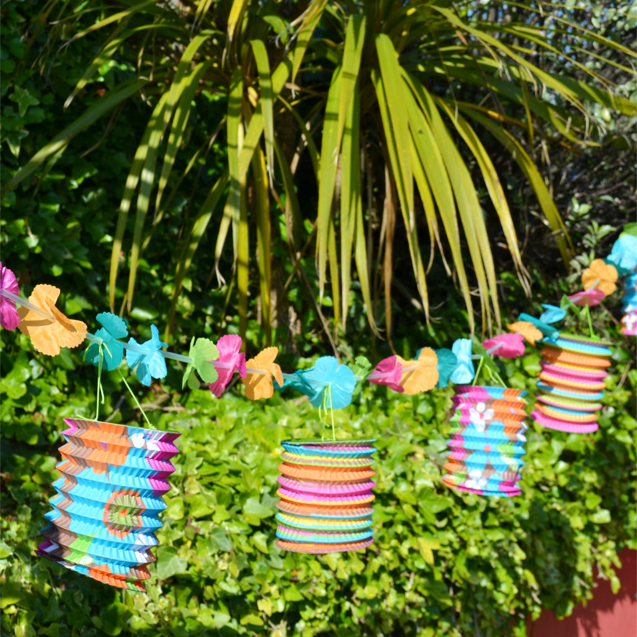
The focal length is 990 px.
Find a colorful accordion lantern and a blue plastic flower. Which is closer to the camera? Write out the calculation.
Colorful accordion lantern: pixel (109, 501), depth ~ 123.7 cm
Blue plastic flower: pixel (328, 380), depth ~ 148.9 cm
Compare the depths: 123.7 < 148.9
Closer: colorful accordion lantern
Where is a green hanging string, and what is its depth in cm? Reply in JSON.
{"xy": [99, 384], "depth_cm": 124.6}
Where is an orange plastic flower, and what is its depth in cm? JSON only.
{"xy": [51, 326], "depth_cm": 123.5}
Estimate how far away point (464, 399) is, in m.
1.622
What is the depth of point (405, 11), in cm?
200.9
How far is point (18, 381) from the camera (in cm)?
189.1
